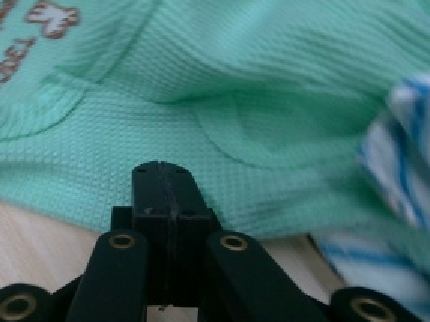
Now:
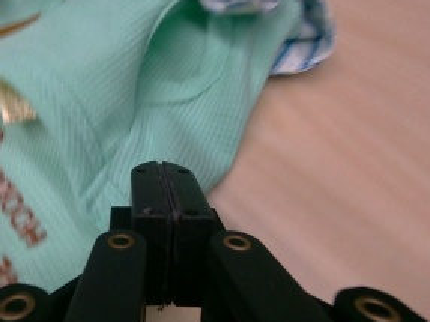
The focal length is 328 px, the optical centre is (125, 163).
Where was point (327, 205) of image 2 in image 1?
out of view
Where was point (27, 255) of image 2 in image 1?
hidden
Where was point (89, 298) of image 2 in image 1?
on the gripper
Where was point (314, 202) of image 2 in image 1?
out of view
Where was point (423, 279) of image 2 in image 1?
out of view
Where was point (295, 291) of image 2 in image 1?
on the gripper
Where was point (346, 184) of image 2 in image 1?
out of view
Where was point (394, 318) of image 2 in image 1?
on the gripper
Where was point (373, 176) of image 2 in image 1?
out of view
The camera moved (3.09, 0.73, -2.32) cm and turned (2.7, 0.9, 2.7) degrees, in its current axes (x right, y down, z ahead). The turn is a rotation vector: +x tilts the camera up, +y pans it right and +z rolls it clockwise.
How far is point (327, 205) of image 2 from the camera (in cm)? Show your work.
Same point in image 1: out of view, so can't triangulate
Estimated depth ~ 13.1 cm
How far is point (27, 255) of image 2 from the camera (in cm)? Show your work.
Same point in image 1: hidden, so can't triangulate
Estimated depth ~ 12.6 cm
